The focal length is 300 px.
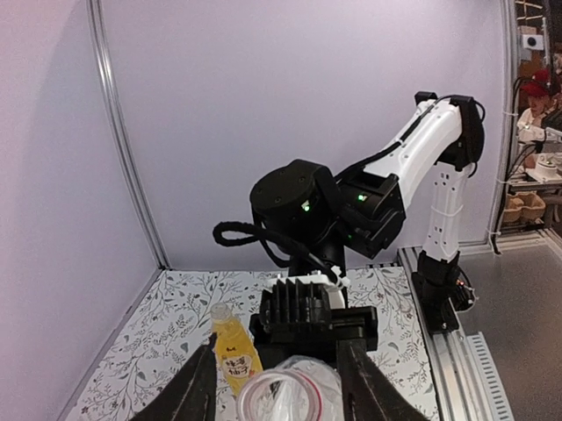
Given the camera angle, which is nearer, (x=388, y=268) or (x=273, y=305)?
(x=273, y=305)

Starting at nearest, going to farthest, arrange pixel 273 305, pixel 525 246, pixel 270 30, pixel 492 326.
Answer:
pixel 273 305, pixel 492 326, pixel 270 30, pixel 525 246

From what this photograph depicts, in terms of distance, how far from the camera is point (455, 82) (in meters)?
0.576

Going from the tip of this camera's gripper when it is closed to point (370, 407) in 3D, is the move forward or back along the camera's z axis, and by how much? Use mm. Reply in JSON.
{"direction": "back", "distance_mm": 32}

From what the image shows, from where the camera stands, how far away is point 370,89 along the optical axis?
0.625m

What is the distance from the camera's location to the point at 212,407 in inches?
3.30

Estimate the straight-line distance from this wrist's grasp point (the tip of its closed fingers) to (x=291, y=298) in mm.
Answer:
62

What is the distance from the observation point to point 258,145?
725 mm

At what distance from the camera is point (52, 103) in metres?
0.513

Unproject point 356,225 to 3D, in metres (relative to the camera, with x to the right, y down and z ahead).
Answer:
(0.075, 0.018, 0.279)

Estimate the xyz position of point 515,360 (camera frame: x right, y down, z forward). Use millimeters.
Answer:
(459, 299, 400)

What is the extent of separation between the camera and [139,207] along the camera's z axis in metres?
0.836

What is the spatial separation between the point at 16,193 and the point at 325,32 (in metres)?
0.727

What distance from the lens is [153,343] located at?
60.4cm

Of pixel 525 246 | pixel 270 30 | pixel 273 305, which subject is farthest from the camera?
pixel 525 246

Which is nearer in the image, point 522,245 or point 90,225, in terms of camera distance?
point 90,225

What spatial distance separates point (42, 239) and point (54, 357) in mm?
252

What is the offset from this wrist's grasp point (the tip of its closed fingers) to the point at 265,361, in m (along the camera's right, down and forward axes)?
(-0.010, 0.064, 0.111)

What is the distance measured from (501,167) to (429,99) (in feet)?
1.428

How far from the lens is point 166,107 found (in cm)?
71.3

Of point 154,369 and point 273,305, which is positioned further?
point 154,369

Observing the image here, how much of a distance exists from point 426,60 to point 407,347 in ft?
2.034

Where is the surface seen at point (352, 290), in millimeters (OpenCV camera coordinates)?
(179, 203, 688)

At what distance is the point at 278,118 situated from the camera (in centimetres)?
68.8

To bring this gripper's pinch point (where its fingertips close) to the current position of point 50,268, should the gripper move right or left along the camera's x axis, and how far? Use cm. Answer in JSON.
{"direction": "left", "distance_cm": 47.9}

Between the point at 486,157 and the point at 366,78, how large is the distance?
0.376 meters

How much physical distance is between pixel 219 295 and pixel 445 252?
546mm
